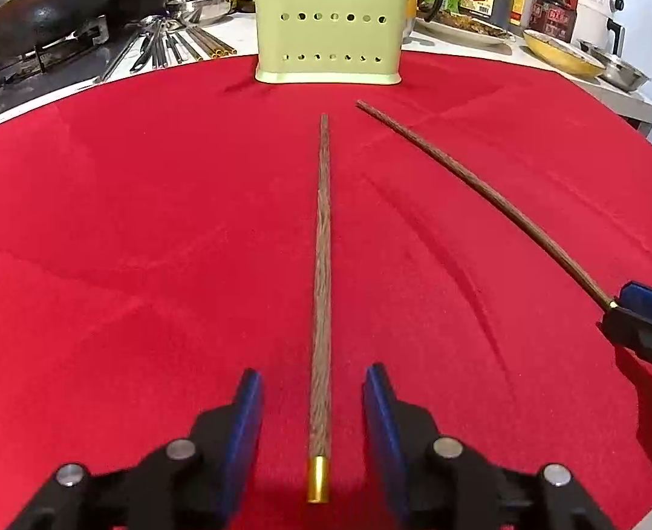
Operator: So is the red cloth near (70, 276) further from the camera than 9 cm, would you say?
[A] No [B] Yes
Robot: B
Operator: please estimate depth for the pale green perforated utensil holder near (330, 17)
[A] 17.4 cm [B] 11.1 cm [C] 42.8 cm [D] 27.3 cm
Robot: D
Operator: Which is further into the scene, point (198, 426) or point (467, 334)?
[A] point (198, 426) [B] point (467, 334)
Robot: B
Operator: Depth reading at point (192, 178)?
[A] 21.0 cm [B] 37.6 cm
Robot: A
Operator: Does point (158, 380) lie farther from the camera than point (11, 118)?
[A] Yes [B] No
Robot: B
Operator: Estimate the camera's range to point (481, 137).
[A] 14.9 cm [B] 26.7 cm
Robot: B
